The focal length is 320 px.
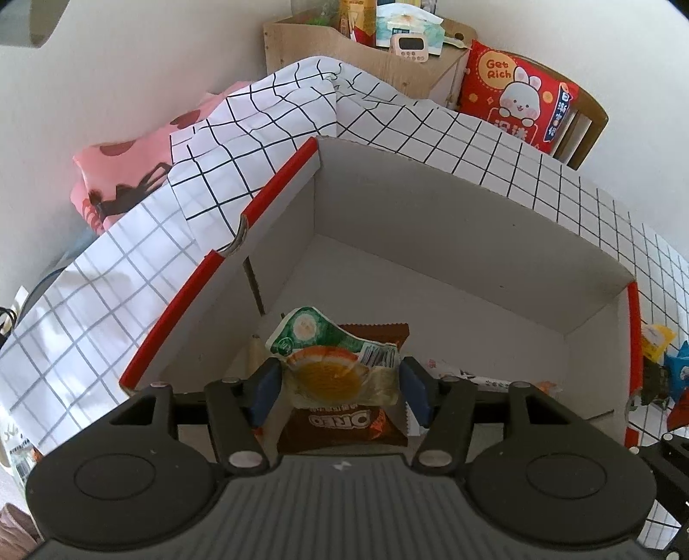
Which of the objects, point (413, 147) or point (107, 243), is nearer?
point (107, 243)

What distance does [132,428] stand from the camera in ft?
0.20

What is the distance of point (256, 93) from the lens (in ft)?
1.27

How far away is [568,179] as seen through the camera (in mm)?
388

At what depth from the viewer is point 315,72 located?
40.3 centimetres

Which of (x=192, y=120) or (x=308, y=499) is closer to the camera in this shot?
(x=308, y=499)

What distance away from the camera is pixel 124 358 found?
0.724 feet

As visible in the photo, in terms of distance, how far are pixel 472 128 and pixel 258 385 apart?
1.602ft

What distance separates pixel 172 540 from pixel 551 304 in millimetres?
292

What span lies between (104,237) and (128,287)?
0.197ft

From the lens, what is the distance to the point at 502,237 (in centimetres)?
21.7

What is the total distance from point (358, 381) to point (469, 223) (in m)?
0.15

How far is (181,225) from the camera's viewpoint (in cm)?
28.7

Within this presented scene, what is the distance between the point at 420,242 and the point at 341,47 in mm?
421

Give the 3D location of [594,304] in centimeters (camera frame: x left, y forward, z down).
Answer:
(-21.3, 20.8, 1.4)

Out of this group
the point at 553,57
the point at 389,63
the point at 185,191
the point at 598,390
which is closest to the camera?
the point at 598,390

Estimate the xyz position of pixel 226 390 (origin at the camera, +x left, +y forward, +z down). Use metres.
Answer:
(0.035, 0.091, 0.031)

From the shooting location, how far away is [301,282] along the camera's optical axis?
0.896 ft

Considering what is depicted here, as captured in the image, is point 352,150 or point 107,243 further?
point 107,243

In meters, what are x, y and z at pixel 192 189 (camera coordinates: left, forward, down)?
(0.155, 0.300, -0.103)

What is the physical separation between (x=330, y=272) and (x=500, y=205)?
5.93 inches

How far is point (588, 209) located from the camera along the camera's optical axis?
0.36 m

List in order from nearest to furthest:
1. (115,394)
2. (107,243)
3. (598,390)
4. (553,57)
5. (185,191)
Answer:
(598,390), (115,394), (107,243), (185,191), (553,57)
